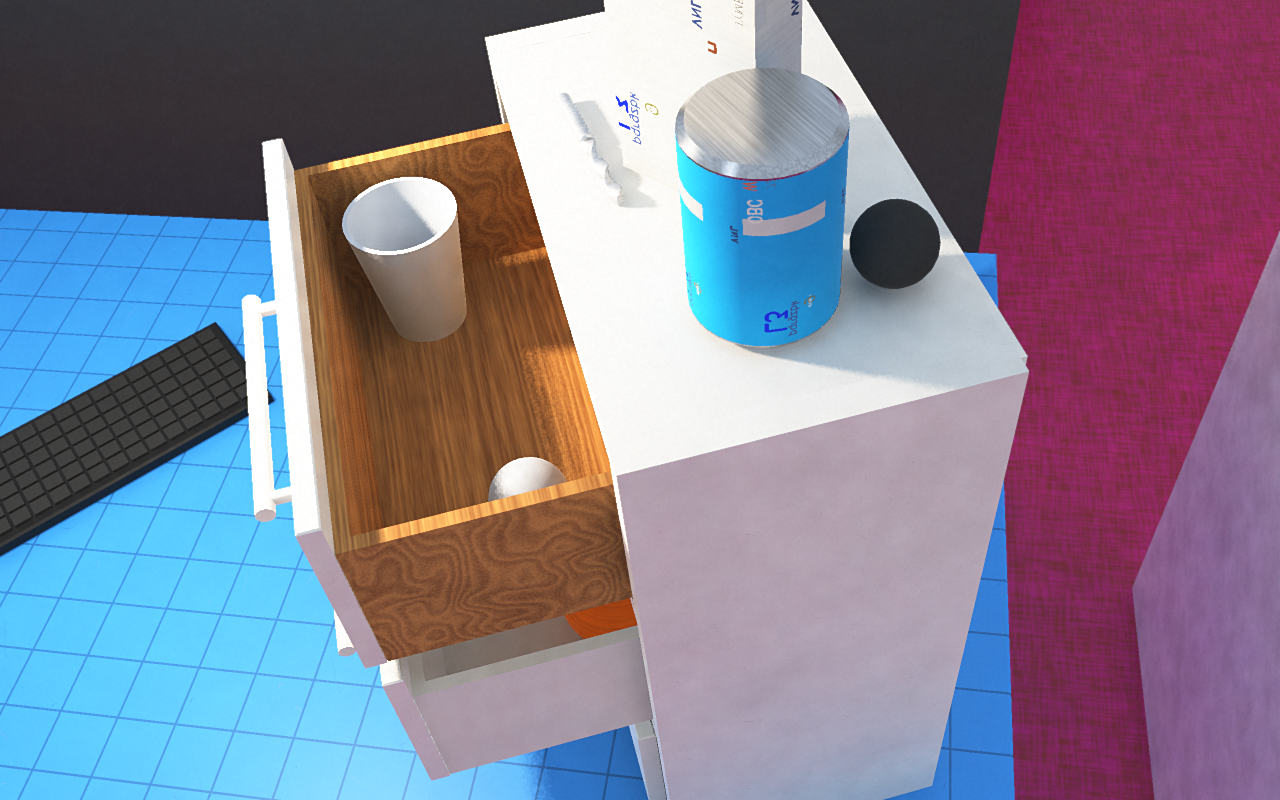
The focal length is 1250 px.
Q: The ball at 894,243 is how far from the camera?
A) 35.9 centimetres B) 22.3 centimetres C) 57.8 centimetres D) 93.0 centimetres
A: C
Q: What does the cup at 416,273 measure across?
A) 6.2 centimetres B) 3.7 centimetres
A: A
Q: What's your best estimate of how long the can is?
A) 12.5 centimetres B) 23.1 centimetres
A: A
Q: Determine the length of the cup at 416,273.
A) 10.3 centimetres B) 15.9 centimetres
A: A
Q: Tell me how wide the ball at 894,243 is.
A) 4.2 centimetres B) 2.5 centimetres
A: A
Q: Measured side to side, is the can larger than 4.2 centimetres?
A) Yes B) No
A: A
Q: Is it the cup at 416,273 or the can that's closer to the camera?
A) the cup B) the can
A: B
